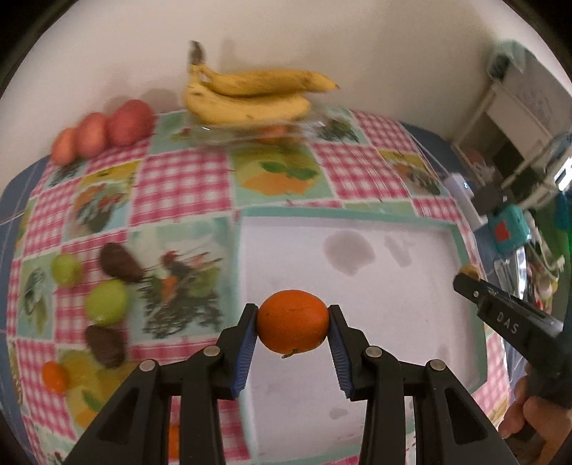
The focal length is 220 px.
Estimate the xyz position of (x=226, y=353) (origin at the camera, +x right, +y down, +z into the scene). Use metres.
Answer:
(-0.024, 0.038, 0.073)

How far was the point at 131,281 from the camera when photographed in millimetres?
171

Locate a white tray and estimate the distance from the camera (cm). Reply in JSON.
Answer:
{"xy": [375, 308], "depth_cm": 20.8}

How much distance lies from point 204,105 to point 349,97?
0.311 metres

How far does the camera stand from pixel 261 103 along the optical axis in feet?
0.740

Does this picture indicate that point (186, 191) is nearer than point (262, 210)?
No

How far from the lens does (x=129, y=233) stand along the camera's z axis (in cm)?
19.4

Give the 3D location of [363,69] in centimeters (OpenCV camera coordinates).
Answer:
(14.5, -35.6, 30.0)

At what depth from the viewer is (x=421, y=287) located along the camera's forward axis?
0.749 feet

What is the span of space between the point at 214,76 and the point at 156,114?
0.180m

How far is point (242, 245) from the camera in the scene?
19.6cm

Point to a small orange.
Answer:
(54, 376)

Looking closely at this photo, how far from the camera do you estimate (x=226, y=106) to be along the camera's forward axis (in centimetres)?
20.6

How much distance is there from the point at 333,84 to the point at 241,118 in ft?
0.486

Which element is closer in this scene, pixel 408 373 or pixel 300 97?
pixel 408 373

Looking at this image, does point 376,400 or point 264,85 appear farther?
point 264,85

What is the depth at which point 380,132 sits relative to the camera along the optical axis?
36.4 centimetres

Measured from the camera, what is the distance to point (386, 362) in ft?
0.212

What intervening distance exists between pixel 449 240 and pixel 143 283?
39.1cm
